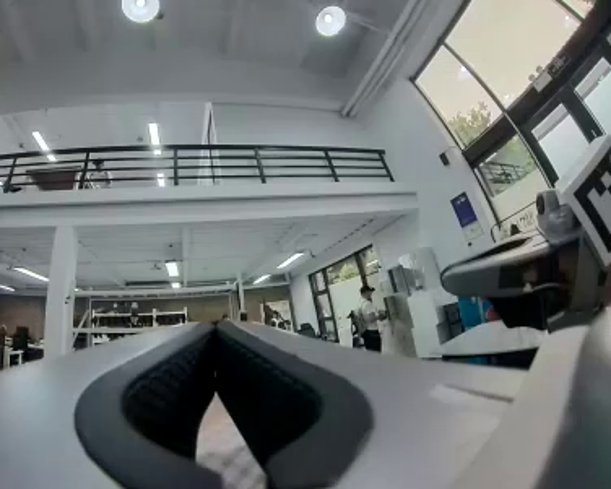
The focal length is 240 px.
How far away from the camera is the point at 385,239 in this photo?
17.809ft

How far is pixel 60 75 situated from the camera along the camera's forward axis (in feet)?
7.75

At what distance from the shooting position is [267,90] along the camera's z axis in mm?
4284

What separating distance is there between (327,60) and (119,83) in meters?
4.60

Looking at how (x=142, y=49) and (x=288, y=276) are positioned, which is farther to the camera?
(x=288, y=276)

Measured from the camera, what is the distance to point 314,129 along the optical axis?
4705 millimetres

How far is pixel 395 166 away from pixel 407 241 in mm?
1458

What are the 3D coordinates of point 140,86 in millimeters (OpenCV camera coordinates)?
(-2751, -2815, 3087)

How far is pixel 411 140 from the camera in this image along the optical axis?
4508 millimetres

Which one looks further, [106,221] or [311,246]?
[311,246]

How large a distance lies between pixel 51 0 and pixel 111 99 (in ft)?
8.30

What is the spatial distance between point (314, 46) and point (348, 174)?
3.00 meters

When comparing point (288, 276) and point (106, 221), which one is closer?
point (106, 221)

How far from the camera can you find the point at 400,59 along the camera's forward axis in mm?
4067

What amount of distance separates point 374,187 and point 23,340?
9.95 meters

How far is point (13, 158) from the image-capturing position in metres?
1.79

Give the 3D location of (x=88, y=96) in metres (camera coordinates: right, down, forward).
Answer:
(-3.578, -2.554, 2.605)

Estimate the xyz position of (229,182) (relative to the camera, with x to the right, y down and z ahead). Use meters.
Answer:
(-1.146, -0.962, 3.622)

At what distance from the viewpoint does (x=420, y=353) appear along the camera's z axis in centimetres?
424.0

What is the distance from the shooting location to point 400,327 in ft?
15.31

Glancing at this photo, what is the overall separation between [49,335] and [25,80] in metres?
5.00
